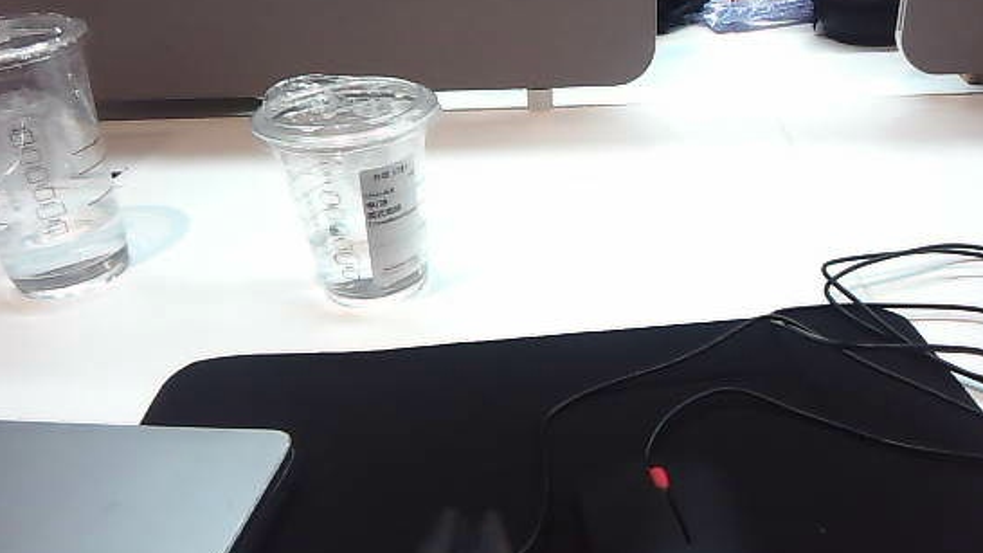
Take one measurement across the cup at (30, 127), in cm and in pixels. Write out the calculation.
Real size ≈ 15.6 cm
Endpoints: (9, 17), (62, 295)
Size in the image = sqrt((62 - 9)^2 + (295 - 17)^2) = 283 px
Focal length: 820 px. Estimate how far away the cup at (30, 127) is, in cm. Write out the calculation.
Depth = focal length * real size / size in the image = 820 * 15.6 / 283 = 45.2 cm
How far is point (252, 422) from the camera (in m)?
0.358
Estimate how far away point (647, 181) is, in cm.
57.8
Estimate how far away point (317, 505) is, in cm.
31.1
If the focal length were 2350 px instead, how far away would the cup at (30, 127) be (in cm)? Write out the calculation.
Depth = focal length * real size / size in the image = 2350 * 15.6 / 283 = 129.5 cm
